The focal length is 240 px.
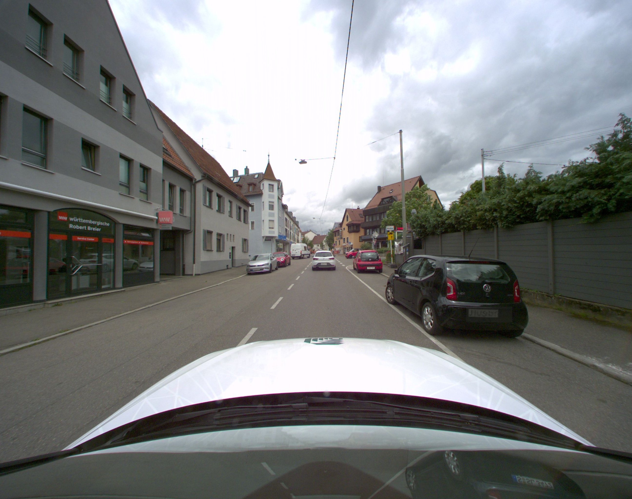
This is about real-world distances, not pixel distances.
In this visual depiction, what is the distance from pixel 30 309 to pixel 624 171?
47.5 ft

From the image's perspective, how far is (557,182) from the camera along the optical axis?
5730 mm

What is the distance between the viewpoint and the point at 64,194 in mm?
7684

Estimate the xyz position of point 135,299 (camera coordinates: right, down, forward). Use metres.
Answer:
(-6.51, 1.77, 8.30)

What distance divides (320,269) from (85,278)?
1264cm

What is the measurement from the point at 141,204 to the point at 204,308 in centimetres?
768

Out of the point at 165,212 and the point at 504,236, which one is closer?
the point at 504,236

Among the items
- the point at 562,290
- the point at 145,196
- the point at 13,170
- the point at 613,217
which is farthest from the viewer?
the point at 145,196

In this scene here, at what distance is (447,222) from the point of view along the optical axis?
10178 mm

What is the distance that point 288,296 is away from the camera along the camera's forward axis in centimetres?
777

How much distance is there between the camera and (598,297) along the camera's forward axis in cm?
490

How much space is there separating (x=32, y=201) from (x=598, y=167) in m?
14.2

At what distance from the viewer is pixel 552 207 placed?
5.55 meters

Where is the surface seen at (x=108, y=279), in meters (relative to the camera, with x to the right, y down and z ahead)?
(-8.84, 1.31, 9.88)

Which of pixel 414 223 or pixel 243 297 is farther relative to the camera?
pixel 414 223

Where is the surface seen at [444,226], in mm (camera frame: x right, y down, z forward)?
(5603, -984, 10714)

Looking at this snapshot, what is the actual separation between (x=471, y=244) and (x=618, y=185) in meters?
4.63

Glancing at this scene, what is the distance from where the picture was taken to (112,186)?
9.46 meters

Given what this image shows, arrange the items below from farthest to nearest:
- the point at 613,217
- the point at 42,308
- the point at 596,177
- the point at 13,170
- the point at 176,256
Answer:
the point at 176,256, the point at 42,308, the point at 13,170, the point at 596,177, the point at 613,217

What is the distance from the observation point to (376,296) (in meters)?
7.66

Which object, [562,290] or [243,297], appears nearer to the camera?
[562,290]

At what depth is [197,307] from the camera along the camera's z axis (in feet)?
22.4

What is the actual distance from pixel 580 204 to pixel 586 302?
6.75ft
